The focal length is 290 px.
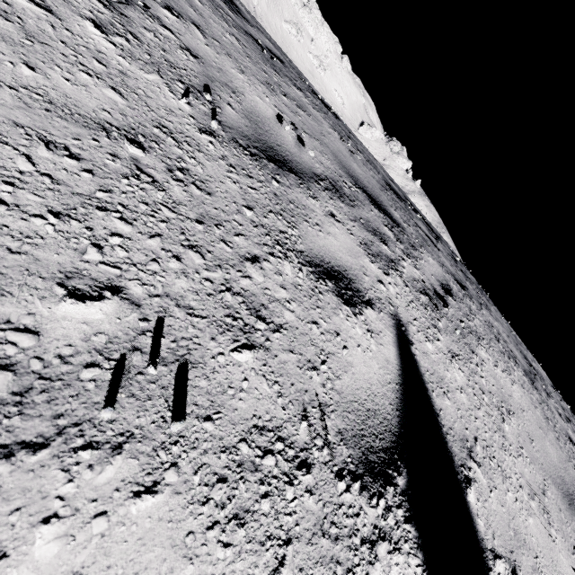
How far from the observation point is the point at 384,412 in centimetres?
164

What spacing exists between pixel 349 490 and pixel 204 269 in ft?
3.74

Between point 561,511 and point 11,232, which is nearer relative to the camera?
point 11,232

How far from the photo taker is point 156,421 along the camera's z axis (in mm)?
882

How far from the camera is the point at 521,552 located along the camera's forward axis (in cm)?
188

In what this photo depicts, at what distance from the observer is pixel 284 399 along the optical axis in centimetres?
123

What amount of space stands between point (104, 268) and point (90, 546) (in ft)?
2.54

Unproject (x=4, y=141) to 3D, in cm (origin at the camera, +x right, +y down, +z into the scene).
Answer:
(-98, -50, 99)

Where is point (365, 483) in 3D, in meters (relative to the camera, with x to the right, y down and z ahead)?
(0.35, 0.89, 1.30)

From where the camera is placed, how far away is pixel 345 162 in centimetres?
358

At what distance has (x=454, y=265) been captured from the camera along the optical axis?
593 cm

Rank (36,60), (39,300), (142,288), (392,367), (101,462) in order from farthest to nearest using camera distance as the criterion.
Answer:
(392,367), (36,60), (142,288), (39,300), (101,462)

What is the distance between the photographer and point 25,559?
61cm

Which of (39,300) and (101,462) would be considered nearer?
(101,462)

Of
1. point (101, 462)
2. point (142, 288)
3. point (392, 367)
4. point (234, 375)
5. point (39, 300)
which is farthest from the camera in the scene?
point (392, 367)

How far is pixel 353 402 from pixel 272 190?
4.79 feet

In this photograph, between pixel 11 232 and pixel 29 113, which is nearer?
pixel 11 232

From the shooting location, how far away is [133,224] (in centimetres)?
117

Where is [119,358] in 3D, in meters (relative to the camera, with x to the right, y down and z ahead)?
(-0.53, 0.22, 0.90)

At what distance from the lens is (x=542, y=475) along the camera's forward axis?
277 cm

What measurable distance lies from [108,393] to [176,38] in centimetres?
262

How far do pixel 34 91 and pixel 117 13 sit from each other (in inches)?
45.6

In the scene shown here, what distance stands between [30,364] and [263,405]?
751mm
